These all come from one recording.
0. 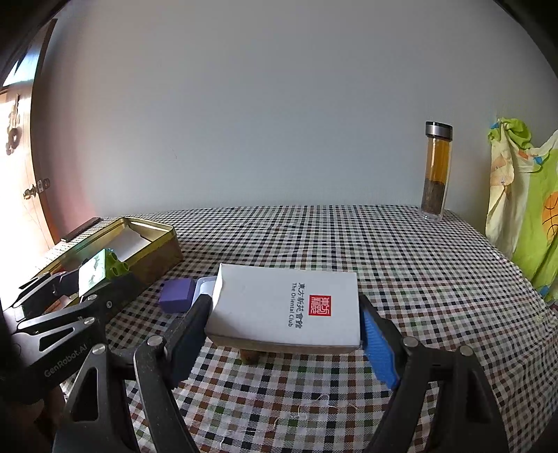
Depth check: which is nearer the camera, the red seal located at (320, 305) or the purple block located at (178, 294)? The red seal.
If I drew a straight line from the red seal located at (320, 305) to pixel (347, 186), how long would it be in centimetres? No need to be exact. 42 cm.
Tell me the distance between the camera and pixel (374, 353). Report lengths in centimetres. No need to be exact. 8 cm.
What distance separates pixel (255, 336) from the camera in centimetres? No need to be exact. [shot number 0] 9 cm.
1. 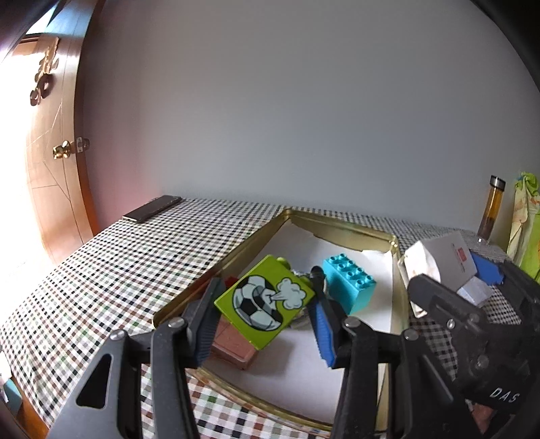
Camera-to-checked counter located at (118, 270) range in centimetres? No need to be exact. 25 cm.
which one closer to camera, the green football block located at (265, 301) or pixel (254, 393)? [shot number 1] The green football block located at (265, 301).
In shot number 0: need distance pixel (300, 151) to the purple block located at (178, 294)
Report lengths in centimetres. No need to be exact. 38 cm.
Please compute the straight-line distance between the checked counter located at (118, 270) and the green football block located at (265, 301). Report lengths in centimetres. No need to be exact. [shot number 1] 27 cm.
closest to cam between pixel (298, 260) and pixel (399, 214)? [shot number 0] Pixel (298, 260).
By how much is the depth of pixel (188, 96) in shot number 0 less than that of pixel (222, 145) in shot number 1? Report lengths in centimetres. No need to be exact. 12 cm.
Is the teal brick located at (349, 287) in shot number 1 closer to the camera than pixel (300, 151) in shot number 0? Yes.
